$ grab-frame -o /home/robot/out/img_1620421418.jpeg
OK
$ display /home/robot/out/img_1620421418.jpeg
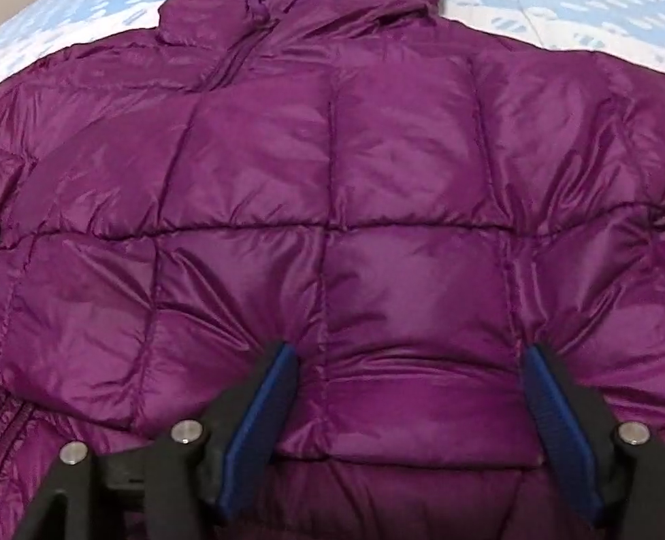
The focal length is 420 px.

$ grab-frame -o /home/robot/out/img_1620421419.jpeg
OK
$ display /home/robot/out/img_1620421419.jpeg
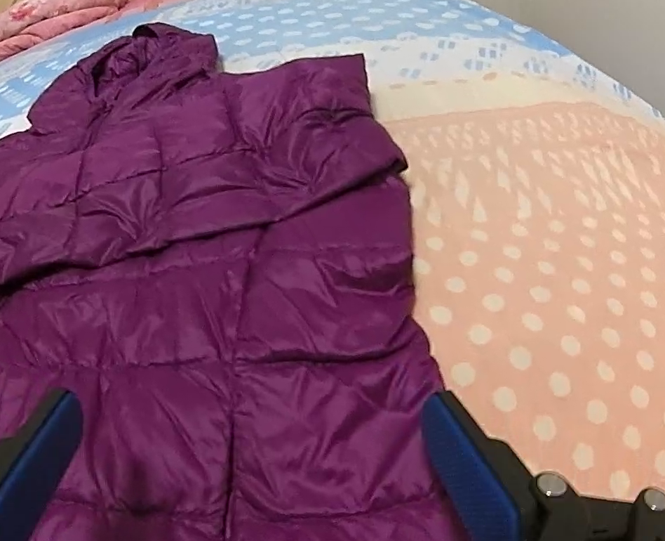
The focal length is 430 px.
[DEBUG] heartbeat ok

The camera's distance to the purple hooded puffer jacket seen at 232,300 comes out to 17.6 cm.
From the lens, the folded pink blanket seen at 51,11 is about 100.1 cm away.
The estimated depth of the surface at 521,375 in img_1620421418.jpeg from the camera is 9.7 cm.
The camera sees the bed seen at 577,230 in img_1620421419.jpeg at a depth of 21.0 cm.
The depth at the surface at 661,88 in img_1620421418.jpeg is 13.8 cm.
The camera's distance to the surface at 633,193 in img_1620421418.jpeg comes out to 11.1 cm.
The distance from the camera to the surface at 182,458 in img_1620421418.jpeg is 6.8 cm.
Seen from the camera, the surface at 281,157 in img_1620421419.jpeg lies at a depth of 25.2 cm.
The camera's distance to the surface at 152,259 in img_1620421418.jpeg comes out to 13.1 cm.
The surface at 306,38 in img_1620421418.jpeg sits 22.4 cm from the camera.
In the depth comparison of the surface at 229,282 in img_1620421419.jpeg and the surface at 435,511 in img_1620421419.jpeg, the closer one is the surface at 435,511 in img_1620421419.jpeg.
